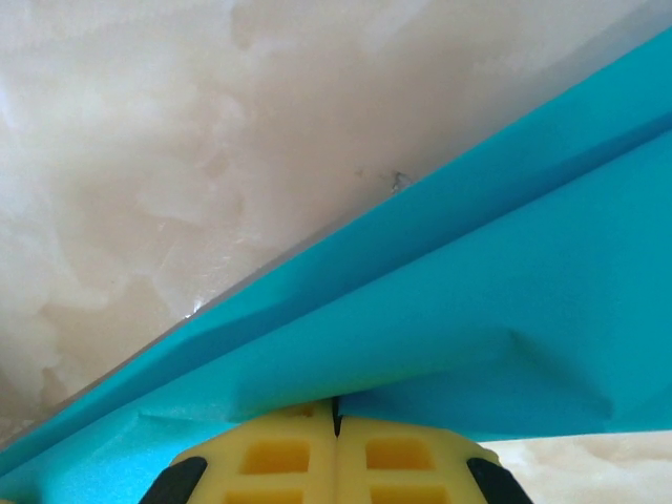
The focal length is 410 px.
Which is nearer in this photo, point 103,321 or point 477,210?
point 477,210

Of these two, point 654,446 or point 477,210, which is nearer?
point 477,210

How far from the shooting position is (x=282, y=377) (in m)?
0.07

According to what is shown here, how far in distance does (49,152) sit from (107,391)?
0.174 feet

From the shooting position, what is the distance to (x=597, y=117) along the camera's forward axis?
0.205 feet

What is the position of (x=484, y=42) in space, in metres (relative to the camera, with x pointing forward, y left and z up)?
(0.063, -0.023, 0.033)

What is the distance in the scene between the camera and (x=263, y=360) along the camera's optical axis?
7.5cm

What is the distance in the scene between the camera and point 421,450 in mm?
69

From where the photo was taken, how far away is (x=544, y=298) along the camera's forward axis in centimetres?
6.6

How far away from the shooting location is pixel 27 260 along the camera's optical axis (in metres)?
0.09

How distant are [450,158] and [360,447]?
51mm

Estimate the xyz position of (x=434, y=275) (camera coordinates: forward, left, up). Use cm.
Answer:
(6.9, -1.6, -0.3)

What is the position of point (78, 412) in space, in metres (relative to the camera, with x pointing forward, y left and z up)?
(0.096, 0.061, -0.037)

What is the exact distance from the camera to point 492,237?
0.217 ft

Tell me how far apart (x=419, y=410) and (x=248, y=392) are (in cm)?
3.2

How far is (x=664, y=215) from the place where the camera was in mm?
61

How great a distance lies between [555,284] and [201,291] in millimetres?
66

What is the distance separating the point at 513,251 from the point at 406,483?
38 millimetres

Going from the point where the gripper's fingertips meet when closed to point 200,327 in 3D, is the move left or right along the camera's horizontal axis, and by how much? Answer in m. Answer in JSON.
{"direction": "left", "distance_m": 0.029}

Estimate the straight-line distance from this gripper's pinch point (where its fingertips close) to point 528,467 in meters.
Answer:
0.05

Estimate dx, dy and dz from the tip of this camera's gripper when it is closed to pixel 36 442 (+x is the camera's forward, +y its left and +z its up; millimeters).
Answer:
(6, 74, -10)

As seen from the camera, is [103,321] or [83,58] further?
[103,321]

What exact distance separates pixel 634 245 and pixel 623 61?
0.03 metres

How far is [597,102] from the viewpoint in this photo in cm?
6.2
